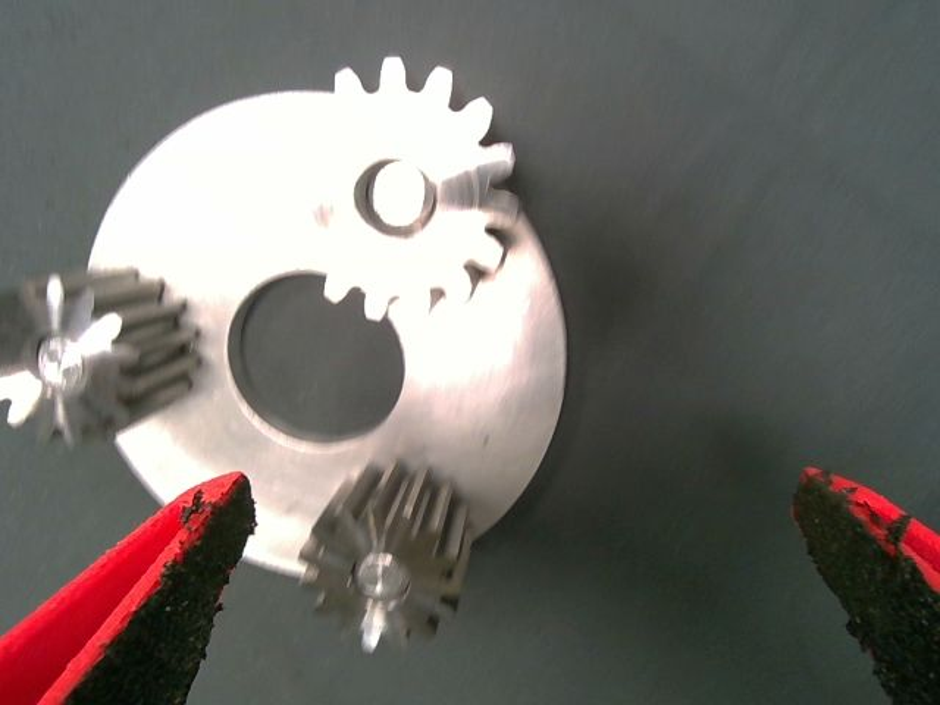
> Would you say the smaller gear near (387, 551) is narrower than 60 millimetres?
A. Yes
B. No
A
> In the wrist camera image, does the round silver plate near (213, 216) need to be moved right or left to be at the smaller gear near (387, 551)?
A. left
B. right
B
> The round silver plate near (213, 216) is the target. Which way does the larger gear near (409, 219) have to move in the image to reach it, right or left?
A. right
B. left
B
